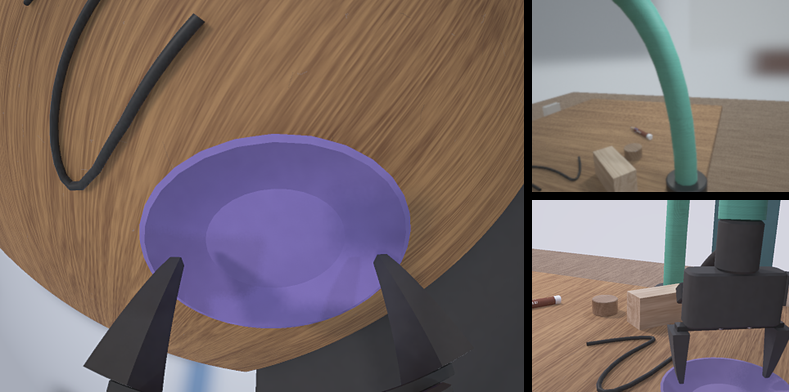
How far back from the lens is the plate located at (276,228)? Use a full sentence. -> Seen from the camera, the plate located at (276,228) lies at a depth of 121 millimetres.
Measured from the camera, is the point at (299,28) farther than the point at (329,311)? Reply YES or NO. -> NO
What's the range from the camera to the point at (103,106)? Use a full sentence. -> From the lens, the point at (103,106) is about 86 millimetres away.
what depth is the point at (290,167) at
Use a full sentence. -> From where the picture was taken, the point at (290,167) is about 90 millimetres away.
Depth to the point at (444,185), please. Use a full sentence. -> The range from the camera to the point at (444,185) is 107 millimetres.
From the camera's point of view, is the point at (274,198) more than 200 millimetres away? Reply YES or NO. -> NO
